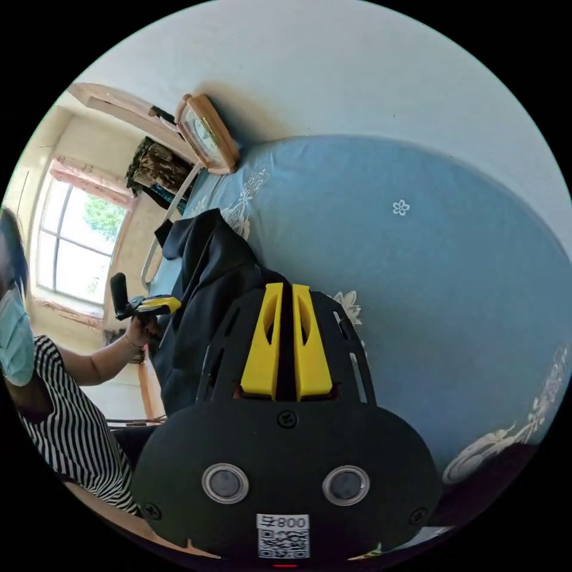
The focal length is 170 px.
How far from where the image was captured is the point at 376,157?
0.180m

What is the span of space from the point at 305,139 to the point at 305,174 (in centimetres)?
13.1

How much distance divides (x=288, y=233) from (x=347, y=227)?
0.298ft

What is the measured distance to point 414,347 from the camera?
0.127 m

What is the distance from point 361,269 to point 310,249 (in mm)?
74

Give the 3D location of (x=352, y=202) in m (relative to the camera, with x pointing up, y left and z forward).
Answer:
(0.115, -0.082, 0.193)

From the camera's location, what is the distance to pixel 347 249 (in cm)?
18.6

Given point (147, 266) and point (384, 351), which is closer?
point (384, 351)

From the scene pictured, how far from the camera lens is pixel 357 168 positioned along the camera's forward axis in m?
0.196

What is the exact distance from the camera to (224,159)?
381mm

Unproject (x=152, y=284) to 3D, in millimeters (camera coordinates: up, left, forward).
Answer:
(30, 692, 680)

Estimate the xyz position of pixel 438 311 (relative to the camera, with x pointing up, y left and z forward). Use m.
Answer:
(-0.020, -0.141, 0.120)

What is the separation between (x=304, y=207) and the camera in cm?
23.7

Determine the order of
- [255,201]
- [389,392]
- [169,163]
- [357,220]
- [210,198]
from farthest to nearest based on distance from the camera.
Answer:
1. [169,163]
2. [210,198]
3. [255,201]
4. [357,220]
5. [389,392]

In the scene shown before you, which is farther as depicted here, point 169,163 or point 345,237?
point 169,163

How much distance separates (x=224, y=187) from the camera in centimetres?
44.0

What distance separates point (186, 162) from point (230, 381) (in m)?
1.774

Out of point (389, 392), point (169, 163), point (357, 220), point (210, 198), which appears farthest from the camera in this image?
point (169, 163)

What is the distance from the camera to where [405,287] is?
143 millimetres

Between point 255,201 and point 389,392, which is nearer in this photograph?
point 389,392

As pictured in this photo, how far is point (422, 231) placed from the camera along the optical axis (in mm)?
139

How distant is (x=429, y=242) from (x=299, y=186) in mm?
217

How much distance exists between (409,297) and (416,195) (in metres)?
0.123
